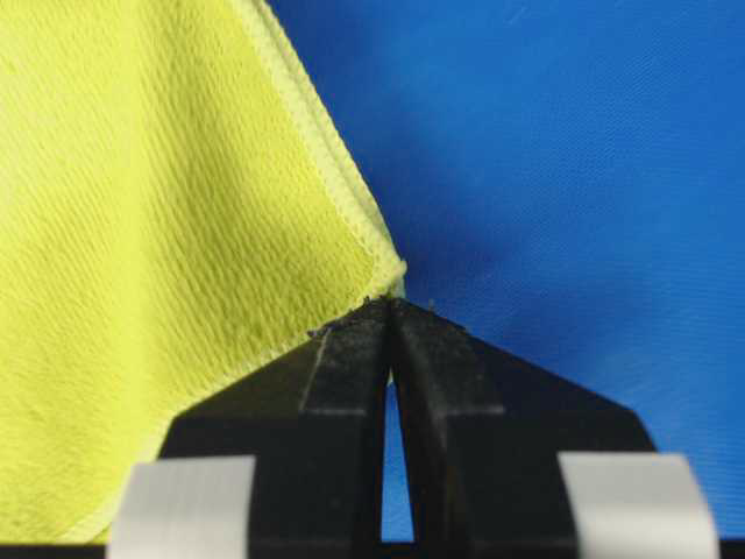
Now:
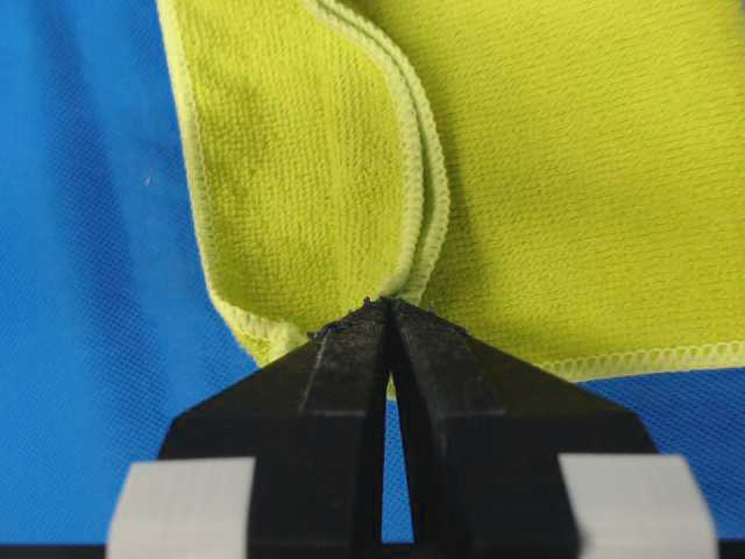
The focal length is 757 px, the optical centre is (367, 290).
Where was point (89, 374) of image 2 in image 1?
out of view
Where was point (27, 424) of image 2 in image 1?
out of view
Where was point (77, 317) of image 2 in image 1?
out of view
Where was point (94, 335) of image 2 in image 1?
out of view
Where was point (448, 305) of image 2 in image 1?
out of view
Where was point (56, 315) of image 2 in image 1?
out of view
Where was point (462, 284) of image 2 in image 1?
out of view
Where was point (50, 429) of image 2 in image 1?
out of view
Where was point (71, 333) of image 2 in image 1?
out of view
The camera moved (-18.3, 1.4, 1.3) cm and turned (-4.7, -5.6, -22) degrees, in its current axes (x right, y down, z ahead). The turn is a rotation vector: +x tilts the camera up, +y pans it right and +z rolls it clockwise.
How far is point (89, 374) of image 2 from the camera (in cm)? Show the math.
Match in image 1: out of view, so can't triangulate
Estimated depth ≈ 21.9 cm
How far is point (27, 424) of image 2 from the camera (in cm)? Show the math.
Match in image 1: out of view, so can't triangulate
Estimated depth ≈ 22.2 cm
